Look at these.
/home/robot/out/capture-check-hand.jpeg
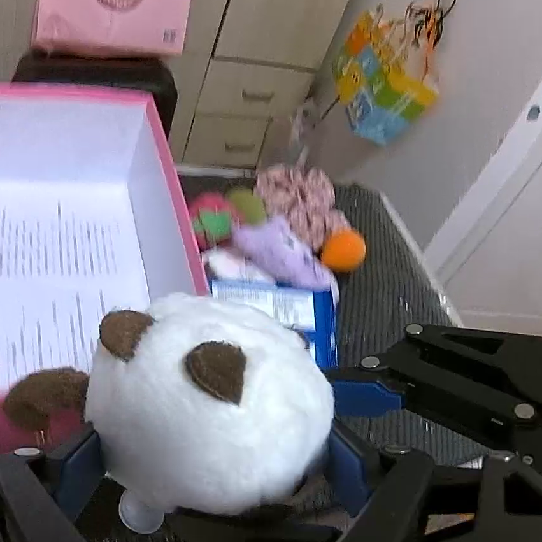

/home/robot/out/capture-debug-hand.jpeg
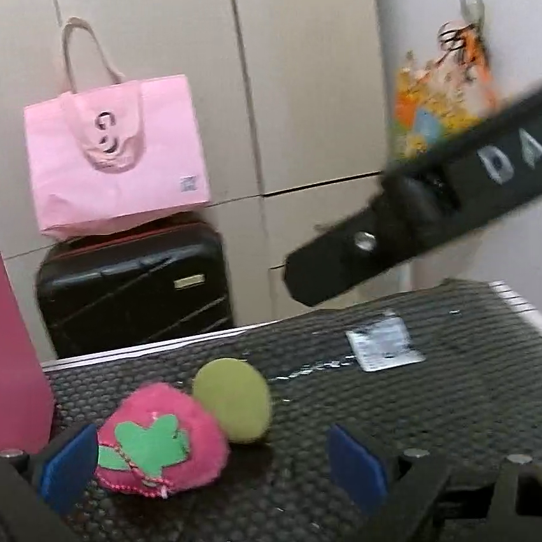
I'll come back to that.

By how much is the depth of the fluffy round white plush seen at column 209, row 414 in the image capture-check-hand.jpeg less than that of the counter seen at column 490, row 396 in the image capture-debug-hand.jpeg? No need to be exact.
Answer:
13 centimetres.
